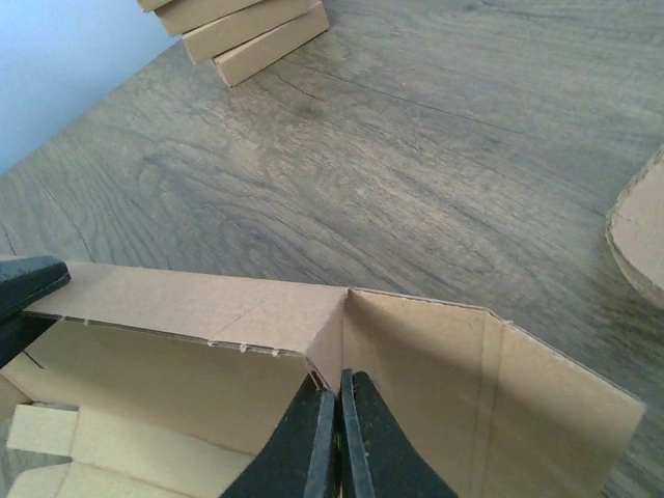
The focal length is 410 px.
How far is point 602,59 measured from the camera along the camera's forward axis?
0.993 ft

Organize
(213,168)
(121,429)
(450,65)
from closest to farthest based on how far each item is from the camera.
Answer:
(121,429)
(450,65)
(213,168)

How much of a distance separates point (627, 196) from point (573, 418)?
0.567ft

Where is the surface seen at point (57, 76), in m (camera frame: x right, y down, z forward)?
(-0.389, -0.247, 0.572)

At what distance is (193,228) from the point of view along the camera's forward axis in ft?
1.136

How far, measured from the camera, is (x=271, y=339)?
0.280 feet

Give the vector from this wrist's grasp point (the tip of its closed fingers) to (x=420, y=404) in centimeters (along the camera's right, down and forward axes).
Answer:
(2.6, 1.3, 2.9)

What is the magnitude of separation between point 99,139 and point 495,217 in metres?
0.473

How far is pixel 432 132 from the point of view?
318mm

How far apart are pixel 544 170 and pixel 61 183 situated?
0.498 m

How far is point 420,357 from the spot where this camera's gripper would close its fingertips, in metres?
0.031

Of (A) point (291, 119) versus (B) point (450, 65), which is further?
(A) point (291, 119)

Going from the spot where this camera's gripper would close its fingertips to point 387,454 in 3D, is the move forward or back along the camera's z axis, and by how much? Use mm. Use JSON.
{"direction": "back", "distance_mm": 37}

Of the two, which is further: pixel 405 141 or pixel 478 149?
pixel 405 141

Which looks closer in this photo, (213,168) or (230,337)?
(230,337)

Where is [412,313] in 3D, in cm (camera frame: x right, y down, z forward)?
(2.2, 1.7, 10.7)

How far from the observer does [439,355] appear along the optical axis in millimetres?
111

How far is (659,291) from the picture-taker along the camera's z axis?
17.5cm

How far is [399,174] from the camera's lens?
11.97 inches

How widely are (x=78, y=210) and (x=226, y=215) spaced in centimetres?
19.6

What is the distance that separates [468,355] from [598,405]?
0.032m

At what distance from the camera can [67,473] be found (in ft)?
0.769

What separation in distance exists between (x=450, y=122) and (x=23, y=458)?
39.0 cm

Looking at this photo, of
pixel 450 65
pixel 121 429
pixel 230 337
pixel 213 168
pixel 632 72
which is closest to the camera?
pixel 230 337

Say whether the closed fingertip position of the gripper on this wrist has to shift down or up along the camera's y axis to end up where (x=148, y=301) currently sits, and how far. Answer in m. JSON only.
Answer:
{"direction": "up", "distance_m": 0.021}

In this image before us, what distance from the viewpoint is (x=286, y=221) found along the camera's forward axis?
12.40 inches

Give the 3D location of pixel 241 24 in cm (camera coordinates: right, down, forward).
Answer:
(-9.2, -23.4, 41.8)
